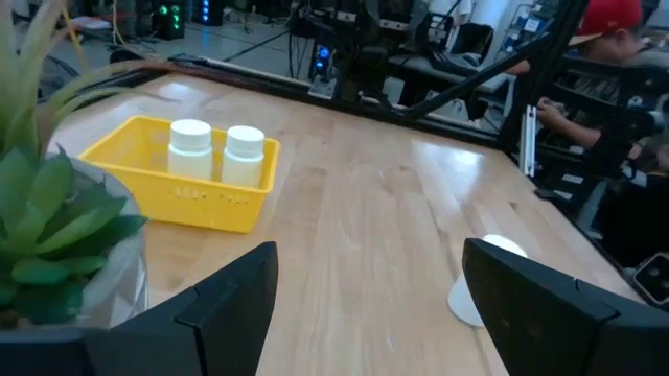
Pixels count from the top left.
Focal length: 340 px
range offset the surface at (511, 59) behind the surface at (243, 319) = 58 centimeters
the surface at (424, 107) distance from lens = 70 centimeters
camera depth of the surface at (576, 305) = 6 centimeters
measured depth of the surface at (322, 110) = 68 centimeters
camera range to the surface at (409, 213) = 41 centimeters
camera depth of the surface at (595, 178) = 73 centimeters
